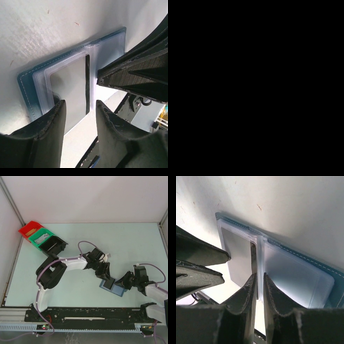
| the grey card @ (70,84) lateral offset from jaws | left by 1 cm |
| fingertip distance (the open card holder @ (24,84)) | 6 cm |
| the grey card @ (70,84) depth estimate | 17 cm |
